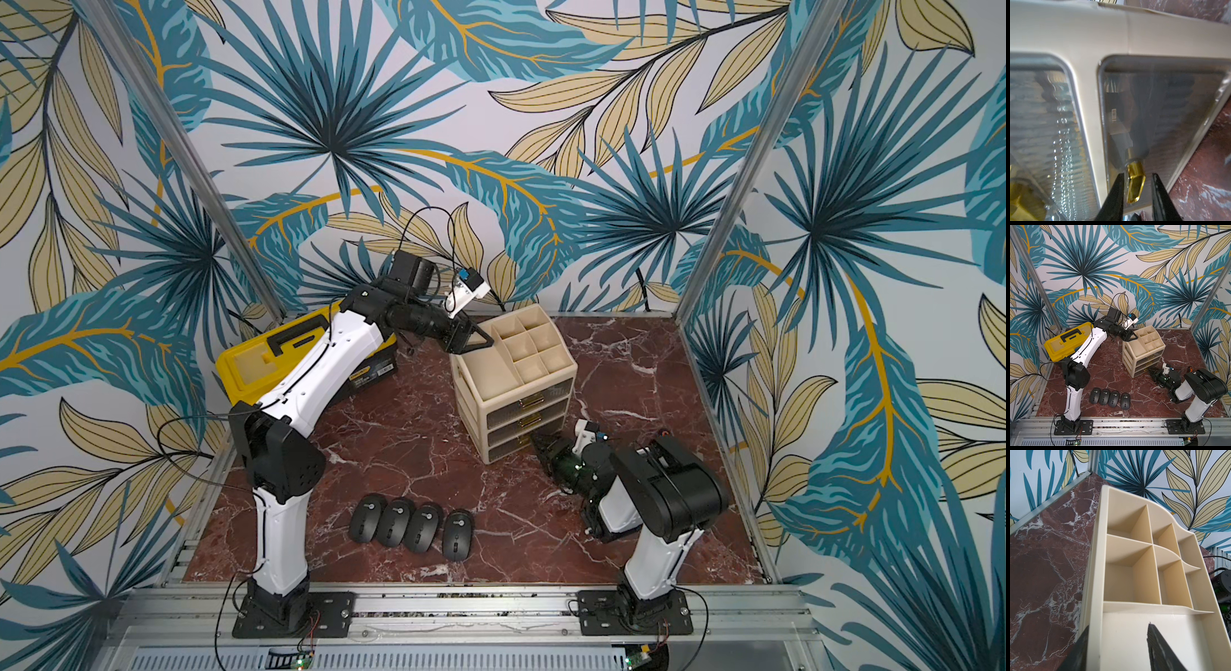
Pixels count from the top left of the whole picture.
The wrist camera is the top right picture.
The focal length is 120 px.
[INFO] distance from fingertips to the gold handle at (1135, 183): 0.3 centimeters.
